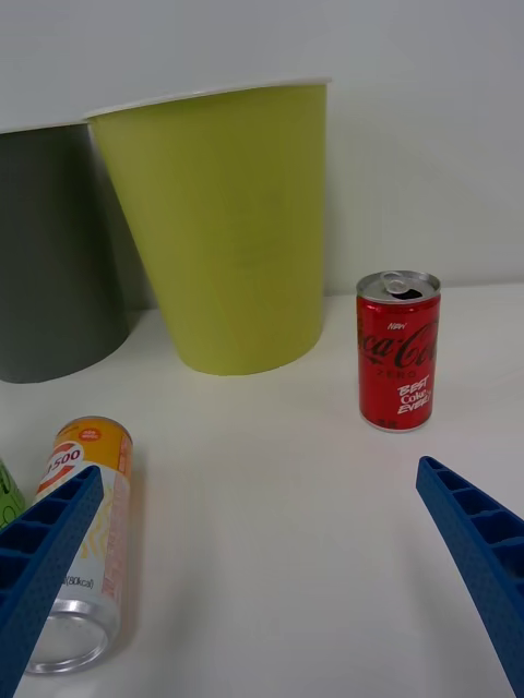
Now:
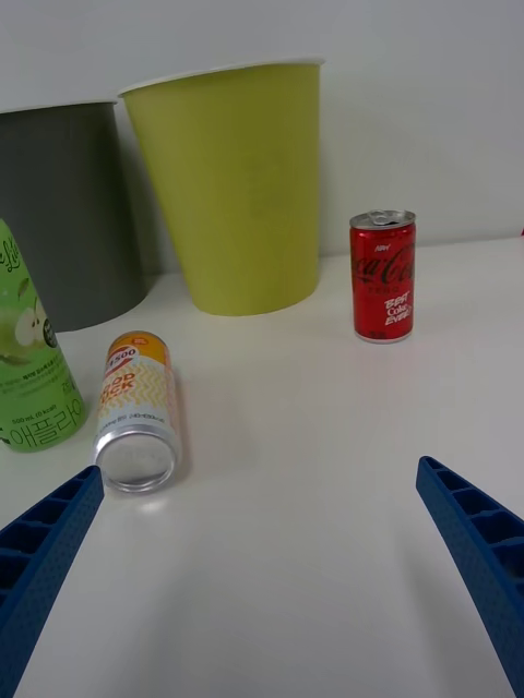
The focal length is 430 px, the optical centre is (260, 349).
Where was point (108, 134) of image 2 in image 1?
[79, 160]
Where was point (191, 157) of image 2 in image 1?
[166, 197]
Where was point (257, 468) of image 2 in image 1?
[219, 637]
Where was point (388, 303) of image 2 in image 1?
[402, 390]
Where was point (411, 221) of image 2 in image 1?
[435, 293]
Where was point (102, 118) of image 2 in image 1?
[69, 142]
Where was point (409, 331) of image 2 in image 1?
[428, 418]
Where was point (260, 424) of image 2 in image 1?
[232, 557]
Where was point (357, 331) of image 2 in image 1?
[363, 414]
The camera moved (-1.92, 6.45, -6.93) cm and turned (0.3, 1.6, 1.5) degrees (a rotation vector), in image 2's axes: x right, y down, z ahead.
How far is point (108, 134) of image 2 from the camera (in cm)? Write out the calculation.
Same point in image 1: (79, 160)
Lens distortion: small
Corrected for the turn = (79, 160) rotated by (-0.3, -1.6, -1.5) degrees = (60, 165)
Parallax in x = 60 - 108 = -48 px
Pixels from centre = 60 - 260 = -200 px
Depth = (focal length × move right - pixels from centre × move ahead) / parallax = (430 × (-1.92) - (-200) × (-6.93)) / (-48) = (-825.6 - 1386) / (-48) = -2211.6 / (-48) = 46.1 cm
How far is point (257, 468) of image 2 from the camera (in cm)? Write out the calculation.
Same point in image 1: (219, 637)
Lens distortion: small
Corrected for the turn = (219, 637) rotated by (-0.3, -1.6, -1.5) degrees = (214, 642)
Parallax in y = 642 - 468 = 174 px
Pixels from centre = 642 - 349 = 293 px
Depth = (focal length × move down - pixels from centre × move ahead) / parallax = (430 × 6.45 - 293 × (-6.93)) / 174 = (2773.5 - (-2030.49)) / 174 = 4803.99 / 174 = 27.6 cm
